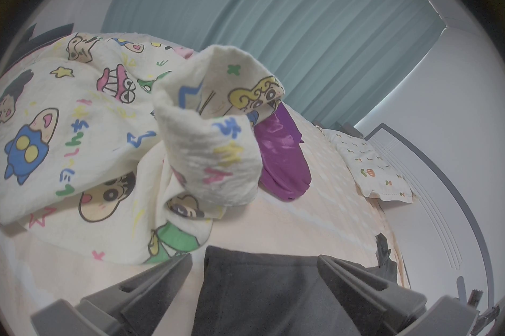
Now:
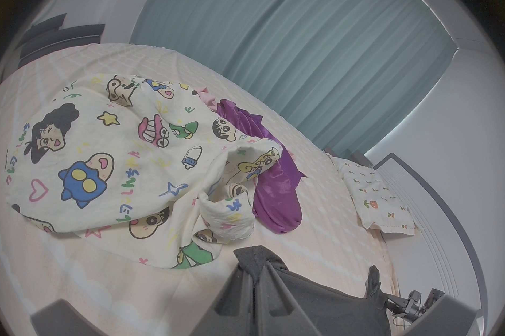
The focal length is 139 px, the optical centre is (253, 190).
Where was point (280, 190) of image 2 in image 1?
[282, 145]
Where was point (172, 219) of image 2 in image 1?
[136, 188]
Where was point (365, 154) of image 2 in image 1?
[355, 126]
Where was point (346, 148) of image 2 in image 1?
[335, 121]
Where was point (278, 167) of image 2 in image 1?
[275, 121]
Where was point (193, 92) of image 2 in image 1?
[167, 47]
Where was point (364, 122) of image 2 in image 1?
[351, 93]
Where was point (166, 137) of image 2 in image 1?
[132, 90]
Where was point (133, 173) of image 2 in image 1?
[81, 126]
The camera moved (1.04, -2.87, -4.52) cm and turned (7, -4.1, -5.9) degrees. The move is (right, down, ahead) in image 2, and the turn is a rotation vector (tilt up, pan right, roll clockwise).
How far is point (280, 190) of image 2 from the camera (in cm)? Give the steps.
Same point in image 1: (282, 145)
Lens distortion: small
With the camera's turn undone = (282, 145) rotated by (-7, 4.1, 5.9) degrees = (295, 166)
Shift in y = 166 − 190 = -24 px
Pixels from centre = 166 − 190 = -24 px
Depth = (focal length × move down − pixels from centre × move ahead) / shift = (139 × (-2.87) − (-24) × (-4.52)) / (-24) = (-398.93 − 108.48) / (-24) = -507.41 / (-24) = 21.1 cm
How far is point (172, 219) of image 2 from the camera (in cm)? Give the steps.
Same point in image 1: (136, 188)
Lens distortion: too large to triangulate
Depth by eye ≈ 11.7 cm
